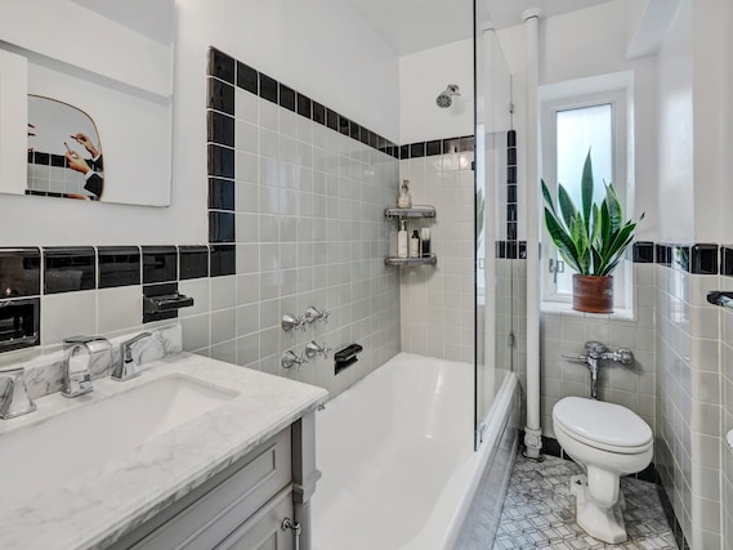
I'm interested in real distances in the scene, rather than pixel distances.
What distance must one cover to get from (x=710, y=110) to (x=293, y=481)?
5.88 feet

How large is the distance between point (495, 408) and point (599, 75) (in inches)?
74.8

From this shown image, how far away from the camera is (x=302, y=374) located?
166 centimetres

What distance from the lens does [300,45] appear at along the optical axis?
1662 mm

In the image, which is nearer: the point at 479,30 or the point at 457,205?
the point at 479,30

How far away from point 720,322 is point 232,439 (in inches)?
64.2

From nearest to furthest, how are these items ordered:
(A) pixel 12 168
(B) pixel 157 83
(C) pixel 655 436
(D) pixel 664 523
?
(A) pixel 12 168 → (B) pixel 157 83 → (D) pixel 664 523 → (C) pixel 655 436

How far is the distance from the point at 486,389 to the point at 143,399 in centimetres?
126

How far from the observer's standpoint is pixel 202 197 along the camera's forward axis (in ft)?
4.02

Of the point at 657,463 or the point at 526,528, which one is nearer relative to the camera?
the point at 526,528

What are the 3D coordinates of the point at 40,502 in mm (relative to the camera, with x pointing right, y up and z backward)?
(-425, -297, -475)

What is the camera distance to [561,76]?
224 centimetres

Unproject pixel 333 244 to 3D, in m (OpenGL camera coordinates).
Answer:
(-0.17, 0.15, -1.87)

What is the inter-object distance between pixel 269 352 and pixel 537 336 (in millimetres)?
1553

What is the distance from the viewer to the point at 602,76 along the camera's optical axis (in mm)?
2172

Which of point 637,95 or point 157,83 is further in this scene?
point 637,95

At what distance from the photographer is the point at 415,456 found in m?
2.02

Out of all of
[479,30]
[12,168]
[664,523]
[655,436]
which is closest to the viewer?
[12,168]

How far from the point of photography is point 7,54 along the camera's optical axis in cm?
79

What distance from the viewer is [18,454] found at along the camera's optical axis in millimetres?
675

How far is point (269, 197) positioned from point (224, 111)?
34 centimetres

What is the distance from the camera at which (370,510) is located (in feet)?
5.32

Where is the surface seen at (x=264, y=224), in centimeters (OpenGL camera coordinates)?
(-39, 19, -145)
